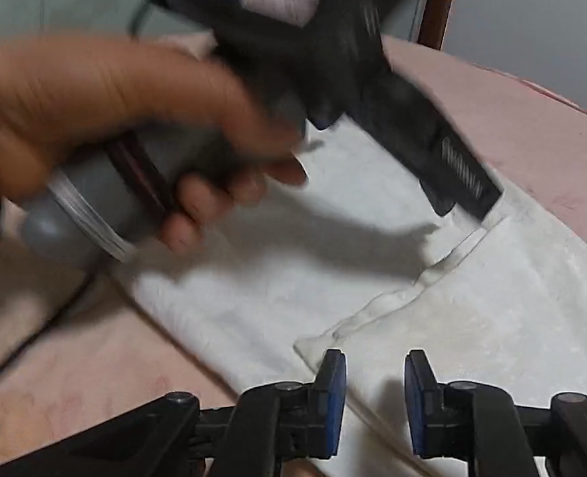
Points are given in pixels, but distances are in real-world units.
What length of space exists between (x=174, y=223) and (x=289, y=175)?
63mm

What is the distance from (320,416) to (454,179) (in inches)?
5.32

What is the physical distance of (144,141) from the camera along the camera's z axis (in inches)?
7.06

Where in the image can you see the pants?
(547, 332)

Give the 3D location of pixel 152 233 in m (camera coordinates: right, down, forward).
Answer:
(-0.057, -0.002, 0.195)

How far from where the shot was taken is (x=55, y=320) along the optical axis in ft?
0.693

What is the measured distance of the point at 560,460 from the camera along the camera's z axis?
0.240 ft

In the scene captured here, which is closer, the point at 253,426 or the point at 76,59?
the point at 253,426

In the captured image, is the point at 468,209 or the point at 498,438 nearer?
the point at 498,438

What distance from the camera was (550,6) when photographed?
4.428 ft

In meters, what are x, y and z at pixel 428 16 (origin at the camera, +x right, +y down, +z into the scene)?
(0.468, -0.826, 1.650)

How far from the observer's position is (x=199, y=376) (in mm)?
193

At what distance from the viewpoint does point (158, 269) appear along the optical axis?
0.229m

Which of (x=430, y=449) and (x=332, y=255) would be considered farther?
(x=332, y=255)

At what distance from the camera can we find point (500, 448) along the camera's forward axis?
0.068m

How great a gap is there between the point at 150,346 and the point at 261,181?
0.086m

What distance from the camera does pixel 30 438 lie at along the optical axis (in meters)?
0.163

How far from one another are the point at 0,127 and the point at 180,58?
0.070 m
